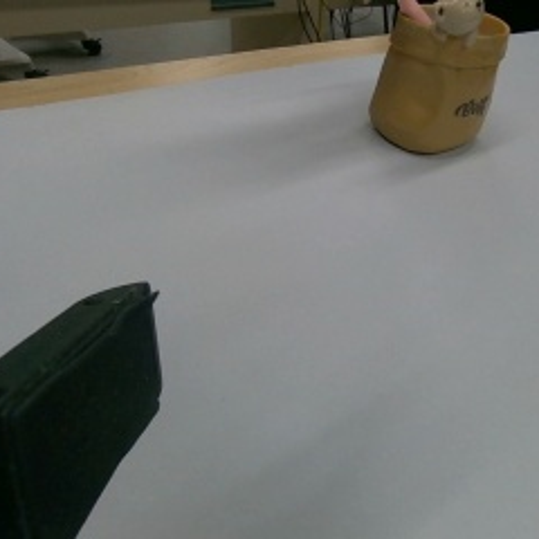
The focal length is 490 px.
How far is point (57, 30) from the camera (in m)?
1.20
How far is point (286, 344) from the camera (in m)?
0.20
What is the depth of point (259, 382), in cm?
18.4
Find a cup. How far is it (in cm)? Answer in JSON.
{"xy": [439, 77], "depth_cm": 29.9}
